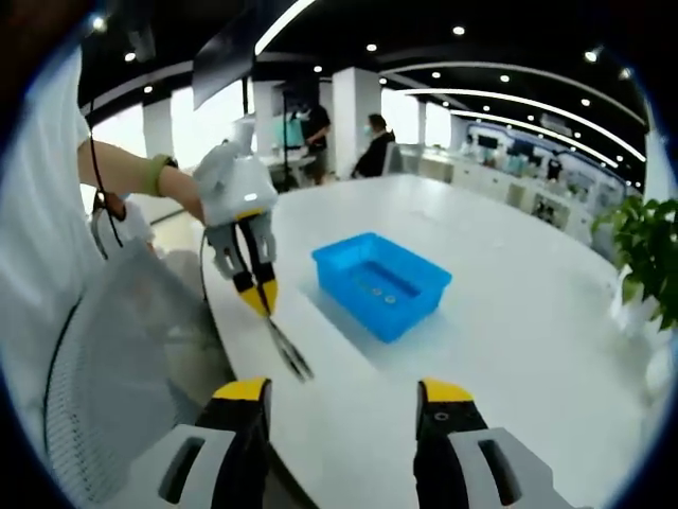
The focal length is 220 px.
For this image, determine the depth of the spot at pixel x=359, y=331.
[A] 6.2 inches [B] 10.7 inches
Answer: [B] 10.7 inches
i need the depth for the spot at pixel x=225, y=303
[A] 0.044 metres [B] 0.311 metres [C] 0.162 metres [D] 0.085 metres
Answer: [B] 0.311 metres
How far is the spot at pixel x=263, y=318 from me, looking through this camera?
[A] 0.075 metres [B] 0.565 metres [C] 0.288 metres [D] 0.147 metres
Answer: [C] 0.288 metres
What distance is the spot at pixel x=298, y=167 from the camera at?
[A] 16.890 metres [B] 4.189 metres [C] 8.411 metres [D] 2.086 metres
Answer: [D] 2.086 metres
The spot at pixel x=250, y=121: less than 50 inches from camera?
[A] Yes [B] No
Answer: [A] Yes
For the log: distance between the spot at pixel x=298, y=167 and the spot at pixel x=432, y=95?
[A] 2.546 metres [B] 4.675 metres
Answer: [B] 4.675 metres
